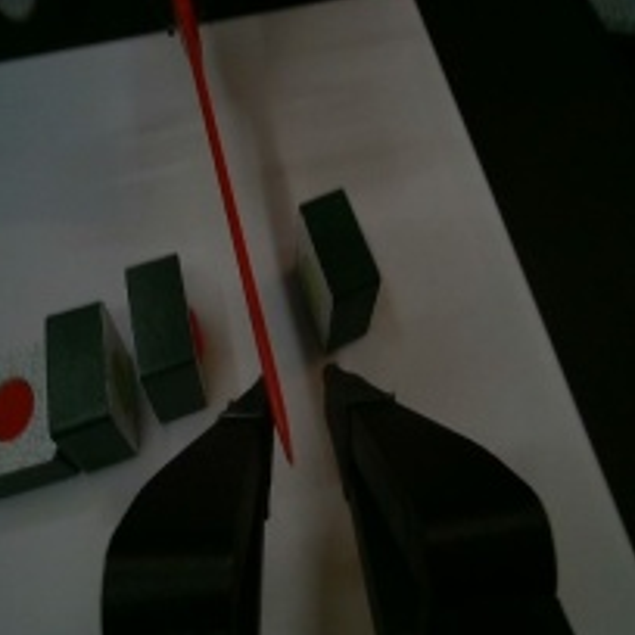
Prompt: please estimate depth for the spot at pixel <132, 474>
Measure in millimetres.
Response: 159mm

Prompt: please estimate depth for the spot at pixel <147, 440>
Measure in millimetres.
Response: 164mm

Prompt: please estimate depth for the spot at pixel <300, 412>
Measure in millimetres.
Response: 171mm

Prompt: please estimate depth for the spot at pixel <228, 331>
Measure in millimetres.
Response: 181mm

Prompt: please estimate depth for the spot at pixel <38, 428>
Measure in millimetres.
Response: 143mm

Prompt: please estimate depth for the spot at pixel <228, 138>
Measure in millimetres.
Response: 213mm

